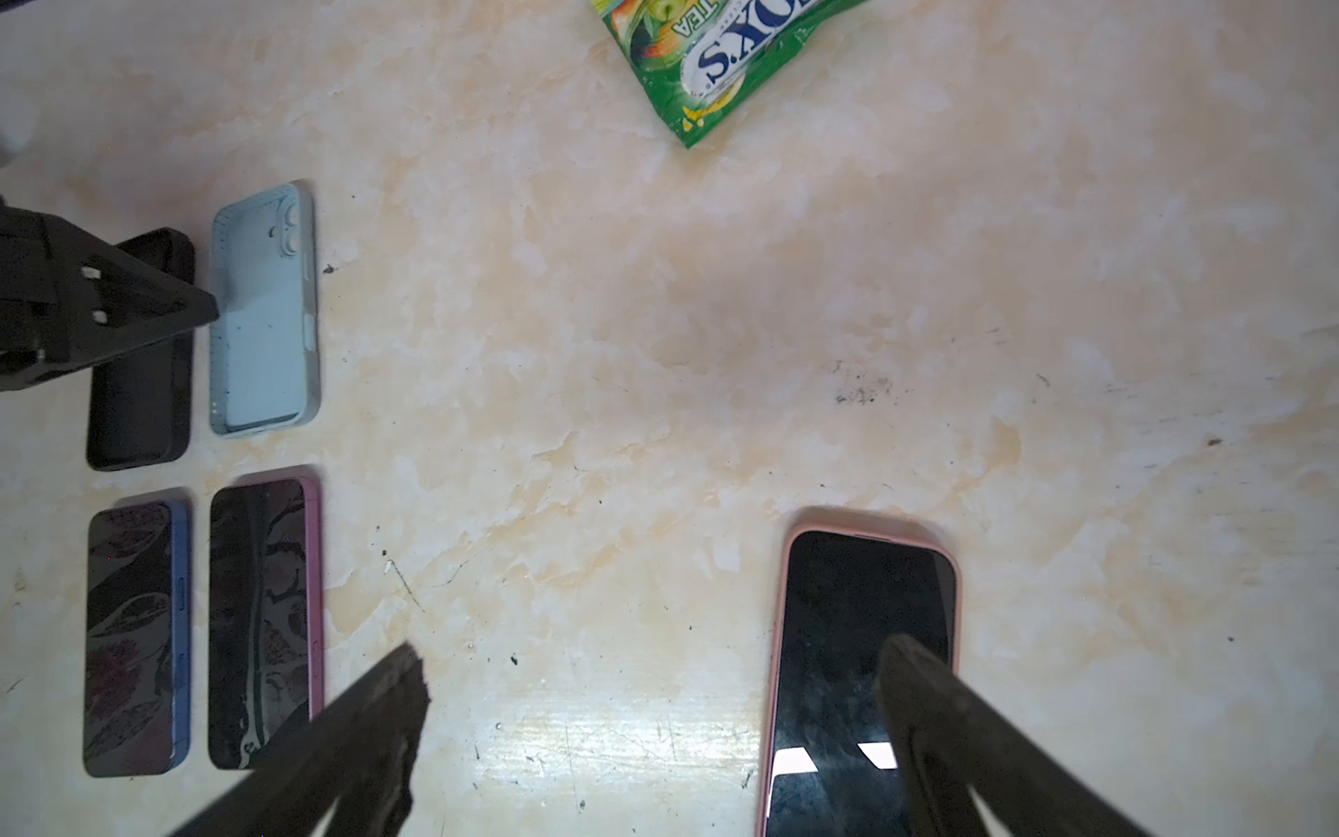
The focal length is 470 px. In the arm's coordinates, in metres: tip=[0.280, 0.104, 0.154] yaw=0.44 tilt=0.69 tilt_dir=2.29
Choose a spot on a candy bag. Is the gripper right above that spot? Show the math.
Candy bag: at (704, 50)
Spot straight below the gripper: (709, 563)
Offset right in the image ≈ 0.007 m
Offset up in the image ≈ 0.249 m
Image right, in the arm's axes = (cos(yaw), sin(yaw)) = (cos(0.44), sin(0.44)) = (0.905, 0.426)
Image up, in the arm's axes = (-sin(yaw), cos(yaw)) = (-0.426, 0.905)
Move = offset right × image right + offset up × image up = 0.007 × (0.905, 0.426) + 0.249 × (-0.426, 0.905) = (-0.100, 0.228) m
New position = tip + move = (0.280, 0.104) + (-0.100, 0.228) = (0.180, 0.332) m
Distance to move = √((-0.100)² + 0.228²) = 0.249 m
Lined up (within 0.02 m)? 0.249 ≥ 0.02, so no
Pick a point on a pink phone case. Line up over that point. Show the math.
Pink phone case: at (802, 527)
Spot straight below the gripper: (709, 563)
Offset right in the image ≈ 0.045 m
Offset up in the image ≈ 0.018 m
Image right, in the arm's axes = (cos(yaw), sin(yaw)) = (cos(0.44), sin(0.44)) = (0.905, 0.426)
Image up, in the arm's axes = (-sin(yaw), cos(yaw)) = (-0.426, 0.905)
Move = offset right × image right + offset up × image up = 0.045 × (0.905, 0.426) + 0.018 × (-0.426, 0.905) = (0.033, 0.035) m
New position = tip + move = (0.280, 0.104) + (0.033, 0.035) = (0.313, 0.139) m
Distance to move = √(0.033² + 0.035²) = 0.048 m
Lined up before the move (within 0.02 m)? 0.048 ≥ 0.02, so no
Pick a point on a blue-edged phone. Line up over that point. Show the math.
Blue-edged phone: at (137, 640)
Spot straight below the gripper: (709, 563)
Offset right in the image ≈ -0.344 m
Offset up in the image ≈ -0.049 m
Image right, in the arm's axes = (cos(yaw), sin(yaw)) = (cos(0.44), sin(0.44)) = (0.905, 0.426)
Image up, in the arm's axes = (-sin(yaw), cos(yaw)) = (-0.426, 0.905)
Move = offset right × image right + offset up × image up = -0.344 × (0.905, 0.426) + (-0.049) × (-0.426, 0.905) = (-0.290, -0.191) m
New position = tip + move = (0.280, 0.104) + (-0.290, -0.191) = (-0.010, -0.087) m
Distance to move = √((-0.290)² + (-0.191)²) = 0.347 m
Lined up before the move (within 0.02 m)? 0.347 ≥ 0.02, so no
